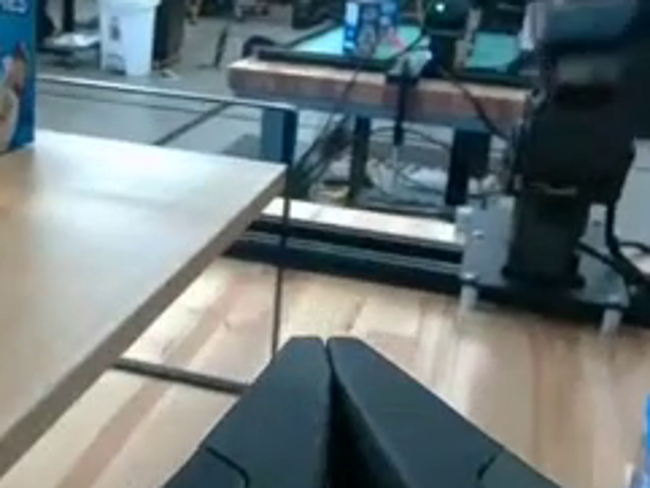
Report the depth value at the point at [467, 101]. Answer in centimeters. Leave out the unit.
175.3
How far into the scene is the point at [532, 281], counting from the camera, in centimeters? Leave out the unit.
70.3
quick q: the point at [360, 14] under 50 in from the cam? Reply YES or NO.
NO.
